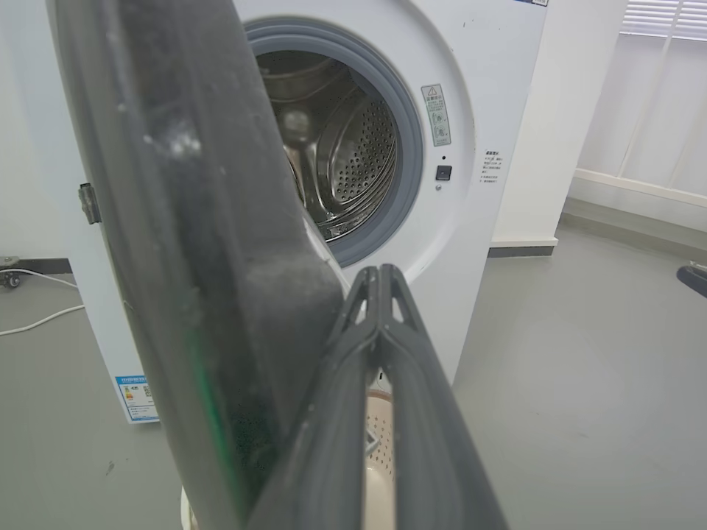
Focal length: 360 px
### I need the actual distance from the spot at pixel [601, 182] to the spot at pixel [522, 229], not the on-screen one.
81.4 centimetres

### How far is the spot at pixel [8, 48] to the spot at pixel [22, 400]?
67.5 centimetres

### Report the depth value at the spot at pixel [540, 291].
113.6 centimetres

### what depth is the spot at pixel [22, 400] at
73.8 centimetres

